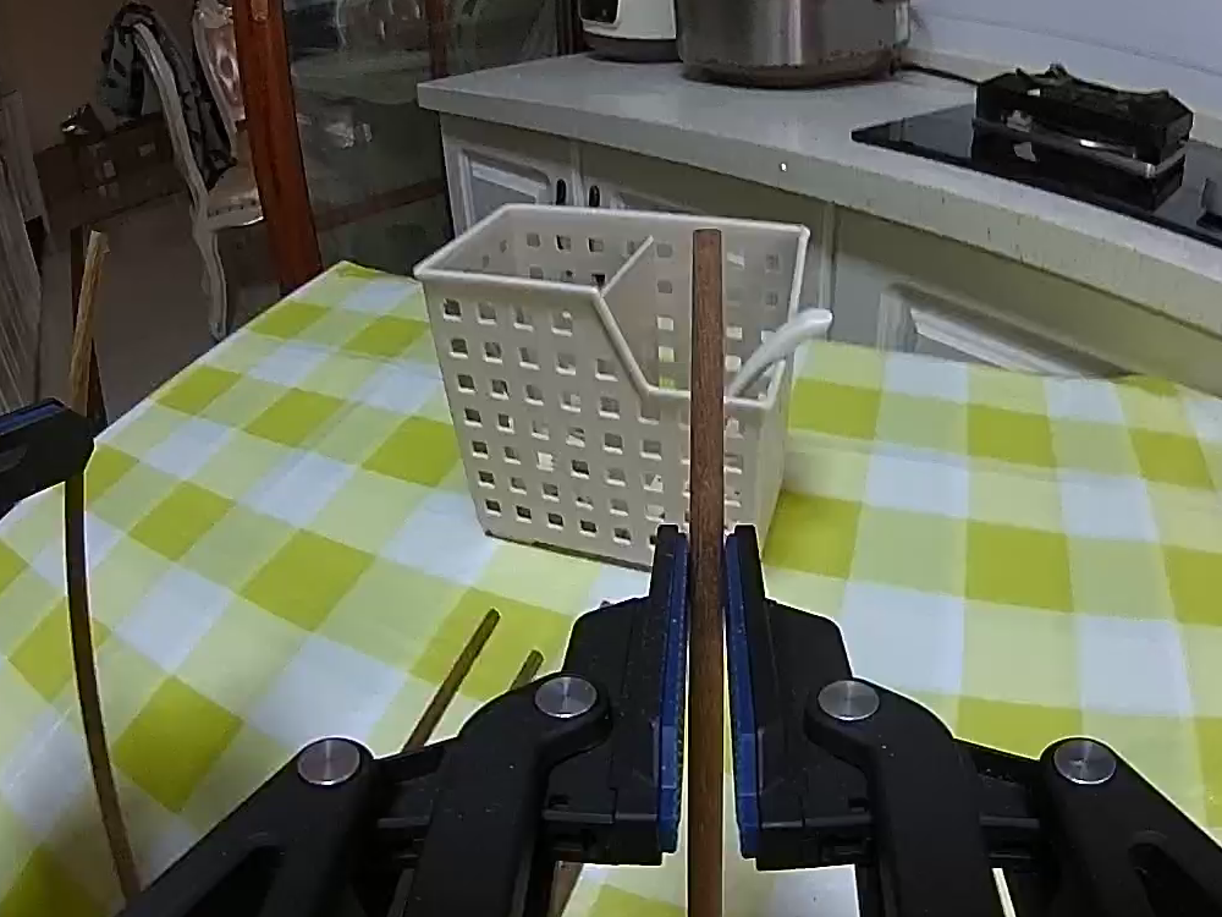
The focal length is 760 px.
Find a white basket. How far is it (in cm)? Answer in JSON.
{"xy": [559, 313], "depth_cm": 28.3}
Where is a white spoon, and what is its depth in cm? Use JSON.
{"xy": [809, 324], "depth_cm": 29.8}
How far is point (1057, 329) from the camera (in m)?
0.556
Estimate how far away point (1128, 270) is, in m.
0.474
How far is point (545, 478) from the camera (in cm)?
33.2
